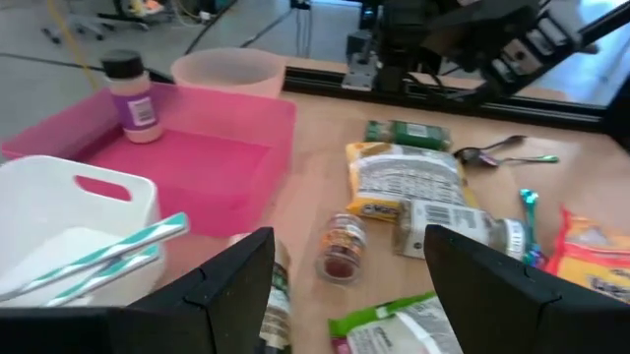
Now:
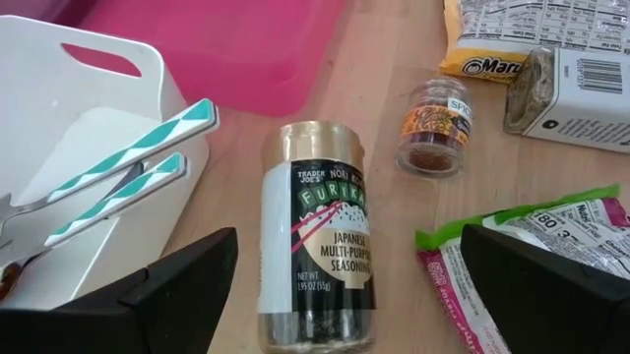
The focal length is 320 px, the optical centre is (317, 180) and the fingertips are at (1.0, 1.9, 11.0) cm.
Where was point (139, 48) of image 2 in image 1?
[137, 180]
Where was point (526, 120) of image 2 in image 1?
[402, 243]
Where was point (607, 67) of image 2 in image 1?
[441, 210]
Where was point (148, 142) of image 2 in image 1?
[132, 239]
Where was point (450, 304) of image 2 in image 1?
out of view
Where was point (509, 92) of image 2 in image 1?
[394, 227]
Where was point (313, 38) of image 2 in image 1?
[261, 184]
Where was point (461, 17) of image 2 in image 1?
[359, 179]
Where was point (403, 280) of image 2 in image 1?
out of view
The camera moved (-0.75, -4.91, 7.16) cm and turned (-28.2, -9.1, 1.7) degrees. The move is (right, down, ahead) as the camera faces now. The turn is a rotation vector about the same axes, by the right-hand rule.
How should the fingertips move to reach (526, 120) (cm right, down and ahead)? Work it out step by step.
Match in image 1: (402, 243)
Lens distortion: small
Corrected for the turn = (402, 243) rotated by (28.2, 9.1, -1.7) degrees = (463, 77)
Parallax in x = 463 − 526 = -63 px
Pixels from centre = 463 − 317 = 146 px
Depth = (focal length × move right − pixels from centre × move ahead) ÷ parallax = (320 × (-0.75) − 146 × 7.16) ÷ (-63) = (-240 − 1045.36) ÷ (-63) = -1285.36 ÷ (-63) = 20.4 cm
Right of the camera = (x − centre x) × depth ÷ focal length = (526 − 317) × 20.4 ÷ 320 = 13.3 cm
Down from the camera = (y − centre y) × depth ÷ focal length = (120 − 180) × 20.4 ÷ 320 = -3.8 cm
Offset = (right, down, depth) − fingertips = (13.3, -3.8, 20.4) − (1.0, 1.9, 11.0) = (12.3, -5.7, 9.4) cm
Is that point where the fingertips would close? no
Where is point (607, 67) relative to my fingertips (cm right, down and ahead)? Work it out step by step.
Match in image 1: (441, 210)
Lens distortion: small
Corrected for the turn = (441, 210) rotated by (28.2, 9.1, -1.7) degrees = (517, 35)
Parallax in x = 517 − 607 = -90 px
Pixels from centre = 517 − 317 = 200 px
Depth = (focal length × move right − pixels from centre × move ahead) ÷ parallax = (320 × (-0.75) − 200 × 7.16) ÷ (-90) = (-240 − 1432) ÷ (-90) = -1672 ÷ (-90) = 18.6 cm
Right of the camera ≈ 17.1 cm
Down from the camera ≈ -6.6 cm
Offset = (right, down, depth) − fingertips = (17.1, -6.6, 18.6) − (1.0, 1.9, 11.0) = (16.1, -8.5, 7.6) cm
Is that point where the fingertips would close? no
